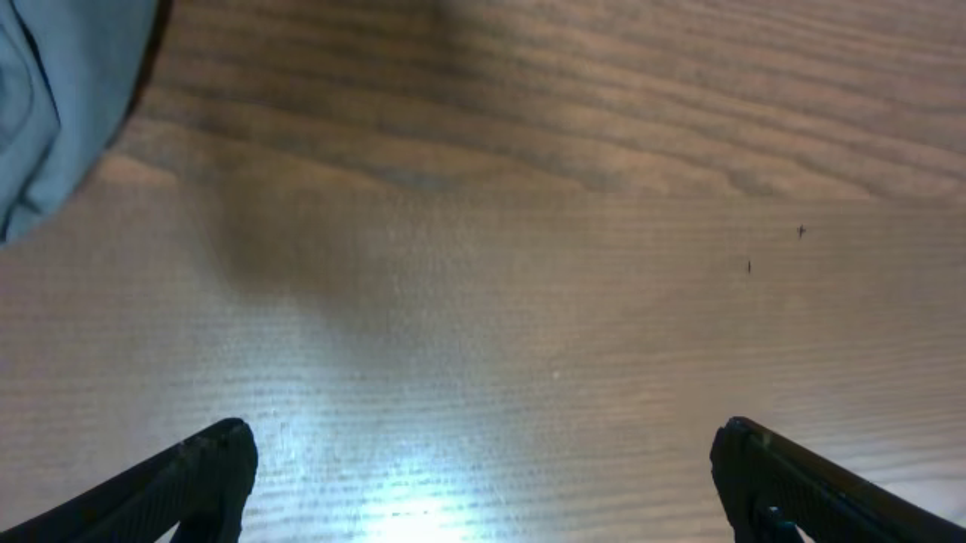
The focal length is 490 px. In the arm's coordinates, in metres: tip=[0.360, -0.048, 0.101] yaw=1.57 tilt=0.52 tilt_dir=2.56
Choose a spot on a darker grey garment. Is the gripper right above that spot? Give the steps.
Darker grey garment: pixel (71, 39)
Where the gripper would land: (403, 344)
Error right in the image ≈ -0.100 m
Error up in the image ≈ 0.097 m
Image right, in the arm's axes = (cos(yaw), sin(yaw)) = (cos(1.57), sin(1.57)) = (0.001, 1.000)
Image up, in the arm's axes = (-sin(yaw), cos(yaw)) = (-1.000, 0.001)
Move = error right · image right + error up · image up = -0.100 · (0.001, 1.000) + 0.097 · (-1.000, 0.001) = (-0.097, -0.100) m
Target = tip + move = (0.360, -0.048) + (-0.097, -0.100) = (0.263, -0.148) m
Distance to move = √((-0.097)² + (-0.100)²) = 0.139 m
Lined up (within 0.02 m)? 0.139 ≥ 0.02, so no
